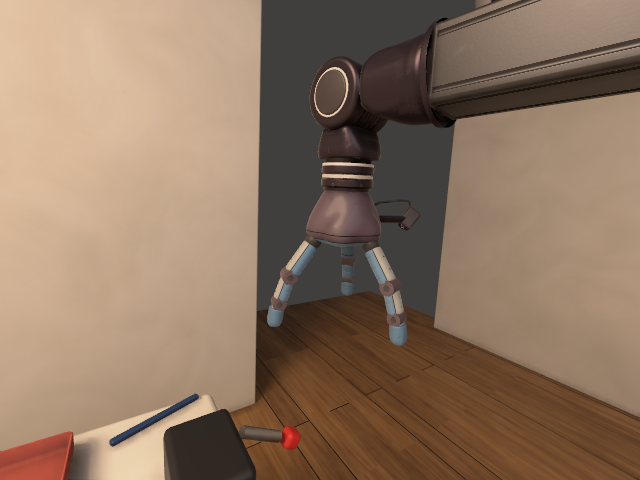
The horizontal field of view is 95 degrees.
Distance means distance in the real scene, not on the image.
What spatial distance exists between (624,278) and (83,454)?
240.8cm

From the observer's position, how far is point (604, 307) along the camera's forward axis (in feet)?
5.67

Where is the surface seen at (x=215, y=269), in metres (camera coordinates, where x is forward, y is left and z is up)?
(1.377, 0.492, -0.139)

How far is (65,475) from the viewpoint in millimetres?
382

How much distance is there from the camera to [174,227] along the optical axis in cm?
125.6

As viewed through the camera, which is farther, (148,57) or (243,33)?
(243,33)

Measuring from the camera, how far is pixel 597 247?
5.716 feet

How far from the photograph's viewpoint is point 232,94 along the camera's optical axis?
131.1 centimetres

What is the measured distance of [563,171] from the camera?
6.112ft

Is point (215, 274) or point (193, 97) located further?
point (215, 274)

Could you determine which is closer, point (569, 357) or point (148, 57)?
point (148, 57)

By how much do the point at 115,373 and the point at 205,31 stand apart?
146.7 centimetres

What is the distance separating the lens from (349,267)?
422mm

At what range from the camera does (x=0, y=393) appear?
3.358ft

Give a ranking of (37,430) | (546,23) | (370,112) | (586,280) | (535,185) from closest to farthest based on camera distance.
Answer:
(546,23) → (370,112) → (37,430) → (586,280) → (535,185)

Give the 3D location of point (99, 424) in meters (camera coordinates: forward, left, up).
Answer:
(1.203, 0.907, -0.759)

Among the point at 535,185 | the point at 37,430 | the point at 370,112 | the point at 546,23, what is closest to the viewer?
the point at 546,23

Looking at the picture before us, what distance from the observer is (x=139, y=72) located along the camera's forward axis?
43.89 inches

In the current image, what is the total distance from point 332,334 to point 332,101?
2375 mm

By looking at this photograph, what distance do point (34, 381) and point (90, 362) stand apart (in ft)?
0.54

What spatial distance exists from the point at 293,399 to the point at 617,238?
2.06 meters

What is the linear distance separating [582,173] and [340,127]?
2188 millimetres

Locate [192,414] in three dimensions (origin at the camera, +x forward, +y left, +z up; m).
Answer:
(0.539, 0.235, -0.321)
